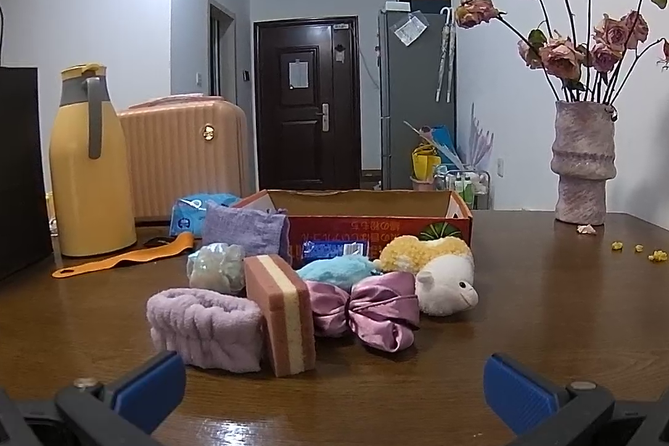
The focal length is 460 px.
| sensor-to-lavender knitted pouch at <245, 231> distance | 21in |
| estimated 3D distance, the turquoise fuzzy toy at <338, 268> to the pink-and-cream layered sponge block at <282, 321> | 5in |
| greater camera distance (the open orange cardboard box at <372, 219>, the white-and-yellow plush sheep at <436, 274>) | the open orange cardboard box |
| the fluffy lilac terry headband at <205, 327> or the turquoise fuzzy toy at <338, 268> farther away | the turquoise fuzzy toy |
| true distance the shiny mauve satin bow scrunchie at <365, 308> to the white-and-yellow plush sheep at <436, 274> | 4in |
